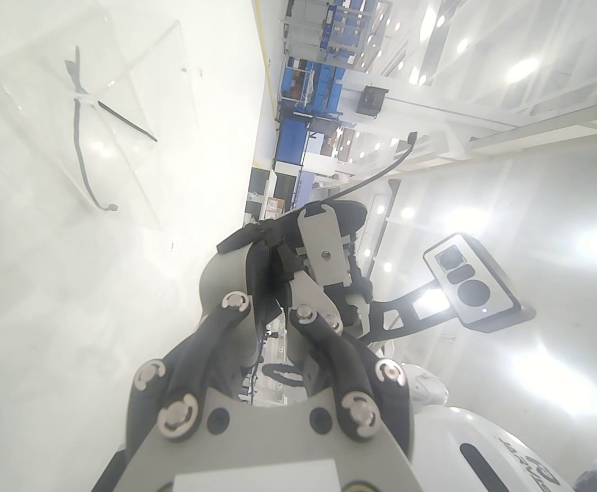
**Question:** Nearer to camera: point [335, 83], or point [234, 24]?
**Answer:** point [234, 24]

**Question:** Which is closer to the camera if you compare point [291, 92] and point [327, 415]?
**Answer:** point [327, 415]

**Question:** Point [286, 78] closer than point [14, 191]? Answer yes or no.
**Answer:** no

**Question:** Tell me how far it is between point [291, 92] and point [286, 78]. In centimeters, please. Round it.
**Answer:** 26

**Question:** Distance between point [14, 191] and point [335, 83] please
In centimeters, please. Round it.
**Answer:** 594

